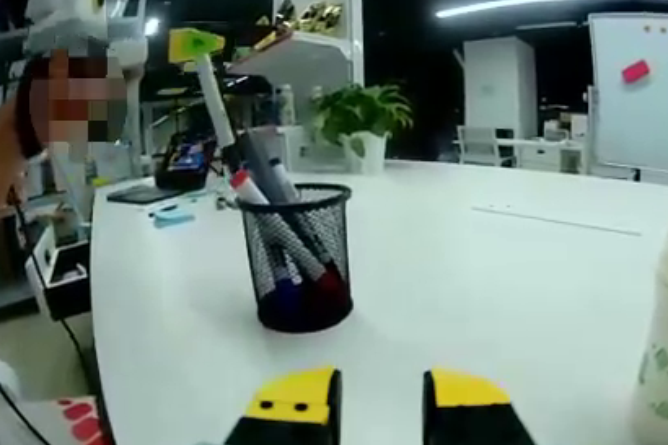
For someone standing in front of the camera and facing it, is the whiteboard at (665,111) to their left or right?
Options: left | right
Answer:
left
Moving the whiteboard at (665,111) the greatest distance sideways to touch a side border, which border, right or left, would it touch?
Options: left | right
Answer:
left
